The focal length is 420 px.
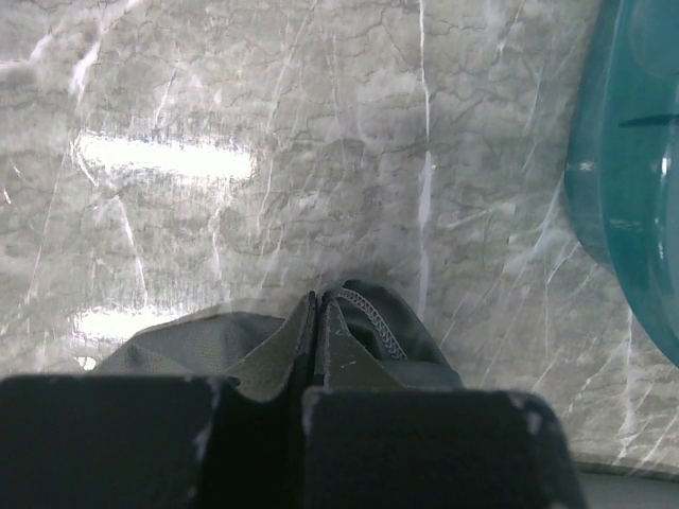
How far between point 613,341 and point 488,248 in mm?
87

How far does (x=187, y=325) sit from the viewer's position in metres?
0.180

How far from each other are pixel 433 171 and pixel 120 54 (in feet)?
0.434

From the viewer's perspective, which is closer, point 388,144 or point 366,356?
point 366,356

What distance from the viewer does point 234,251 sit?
0.177 meters

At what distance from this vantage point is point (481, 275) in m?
0.192

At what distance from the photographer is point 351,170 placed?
17.5cm

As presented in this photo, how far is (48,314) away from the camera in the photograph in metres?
0.173

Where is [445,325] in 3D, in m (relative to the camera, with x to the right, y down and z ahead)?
(0.050, 0.032, 0.195)

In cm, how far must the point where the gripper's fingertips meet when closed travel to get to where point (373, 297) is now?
3.9

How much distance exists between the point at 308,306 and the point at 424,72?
10.9 centimetres

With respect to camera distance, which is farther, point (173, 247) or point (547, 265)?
point (547, 265)

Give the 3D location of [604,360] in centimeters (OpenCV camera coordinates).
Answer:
(13.6, 5.2, 20.9)

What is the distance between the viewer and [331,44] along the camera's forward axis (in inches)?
6.45

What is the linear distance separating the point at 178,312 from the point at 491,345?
14.6 centimetres

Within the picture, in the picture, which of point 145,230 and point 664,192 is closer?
point 664,192

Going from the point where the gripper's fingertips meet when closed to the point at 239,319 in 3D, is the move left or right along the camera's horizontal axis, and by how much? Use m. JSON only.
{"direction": "left", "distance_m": 0.037}

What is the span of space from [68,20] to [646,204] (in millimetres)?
199

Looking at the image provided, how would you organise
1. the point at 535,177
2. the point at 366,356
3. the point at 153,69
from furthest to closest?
the point at 535,177 → the point at 153,69 → the point at 366,356

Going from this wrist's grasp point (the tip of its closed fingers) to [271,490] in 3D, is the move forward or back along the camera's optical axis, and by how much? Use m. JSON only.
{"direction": "back", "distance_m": 0.087}

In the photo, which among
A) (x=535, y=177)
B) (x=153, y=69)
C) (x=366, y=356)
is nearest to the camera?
(x=366, y=356)

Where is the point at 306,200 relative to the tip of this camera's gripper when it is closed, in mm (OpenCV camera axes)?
(-8, -41, 26)

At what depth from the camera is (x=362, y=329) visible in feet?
0.559

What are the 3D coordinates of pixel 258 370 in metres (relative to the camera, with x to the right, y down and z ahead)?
(-0.016, 0.022, 0.082)

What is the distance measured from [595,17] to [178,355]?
22.9 cm

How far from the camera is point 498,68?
17.3cm

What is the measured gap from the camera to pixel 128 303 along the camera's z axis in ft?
0.577
